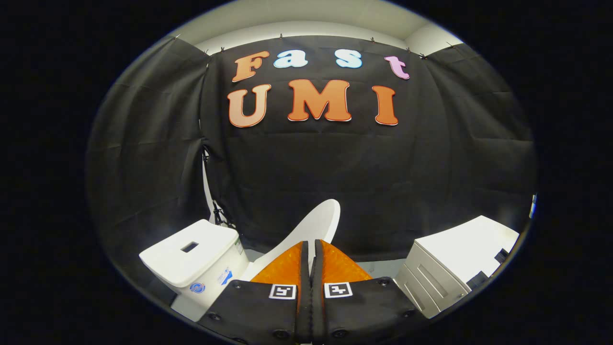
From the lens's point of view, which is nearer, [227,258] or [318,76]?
[227,258]

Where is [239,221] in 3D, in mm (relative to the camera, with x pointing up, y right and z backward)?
(-509, -684, -1311)

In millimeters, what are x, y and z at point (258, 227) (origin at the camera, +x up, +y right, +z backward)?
(-552, -474, -1276)

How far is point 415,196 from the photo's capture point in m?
0.959

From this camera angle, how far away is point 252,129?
101.6cm

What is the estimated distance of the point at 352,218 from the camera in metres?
1.076

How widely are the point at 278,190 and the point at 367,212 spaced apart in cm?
67.8

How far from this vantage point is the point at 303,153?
1.014 m

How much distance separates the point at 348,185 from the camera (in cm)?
102.2

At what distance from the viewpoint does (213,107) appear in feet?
3.150

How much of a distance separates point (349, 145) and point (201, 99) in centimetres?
129.3

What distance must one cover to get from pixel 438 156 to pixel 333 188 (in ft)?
2.871

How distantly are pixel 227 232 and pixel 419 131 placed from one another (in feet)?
4.324

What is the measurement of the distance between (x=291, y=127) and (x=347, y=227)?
92.7cm

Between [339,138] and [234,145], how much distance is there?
31.02 inches

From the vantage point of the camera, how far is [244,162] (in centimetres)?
110.4

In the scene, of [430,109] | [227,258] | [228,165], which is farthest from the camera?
[228,165]

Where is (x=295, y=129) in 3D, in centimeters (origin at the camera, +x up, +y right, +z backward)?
(34.7, -10.3, -97.6)

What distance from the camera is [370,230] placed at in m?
1.079

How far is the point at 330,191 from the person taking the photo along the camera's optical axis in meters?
1.051

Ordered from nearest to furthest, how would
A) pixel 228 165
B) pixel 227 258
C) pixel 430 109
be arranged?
pixel 227 258 < pixel 430 109 < pixel 228 165

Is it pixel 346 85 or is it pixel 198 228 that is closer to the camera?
pixel 198 228
